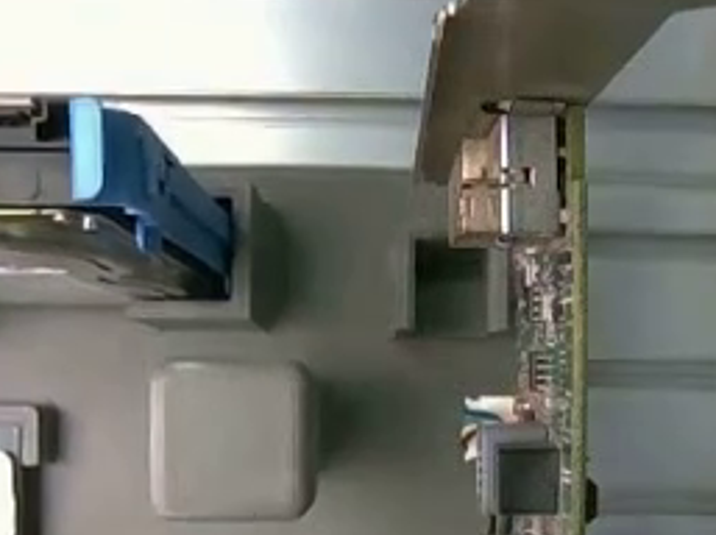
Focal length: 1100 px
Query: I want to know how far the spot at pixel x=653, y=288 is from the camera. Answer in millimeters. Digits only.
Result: 335
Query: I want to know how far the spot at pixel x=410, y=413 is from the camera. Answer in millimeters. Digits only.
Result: 331
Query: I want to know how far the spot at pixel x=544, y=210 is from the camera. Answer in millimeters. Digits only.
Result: 131
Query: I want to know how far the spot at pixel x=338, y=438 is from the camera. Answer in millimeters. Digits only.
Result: 331
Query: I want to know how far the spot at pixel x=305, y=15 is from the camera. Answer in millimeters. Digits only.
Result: 350
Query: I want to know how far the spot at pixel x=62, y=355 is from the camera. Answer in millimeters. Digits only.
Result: 336
